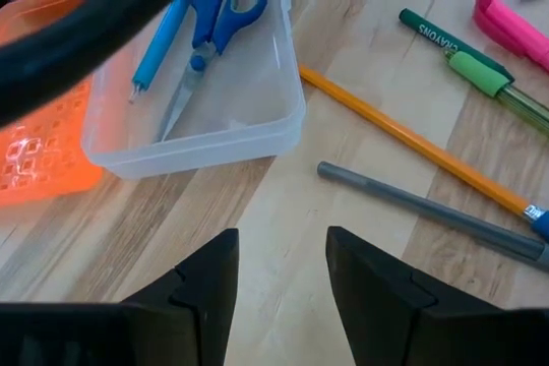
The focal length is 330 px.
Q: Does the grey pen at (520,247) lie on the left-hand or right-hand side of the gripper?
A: right
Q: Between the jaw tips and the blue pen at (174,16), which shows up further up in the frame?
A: the blue pen at (174,16)
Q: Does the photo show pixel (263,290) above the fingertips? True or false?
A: false
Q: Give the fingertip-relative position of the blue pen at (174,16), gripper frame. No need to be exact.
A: 7 cm to the left, 9 cm up, 19 cm forward
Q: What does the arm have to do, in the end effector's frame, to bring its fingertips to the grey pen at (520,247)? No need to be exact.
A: 11 cm to the right, 2 cm down, 3 cm forward
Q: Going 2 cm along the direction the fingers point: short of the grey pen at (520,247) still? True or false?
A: true
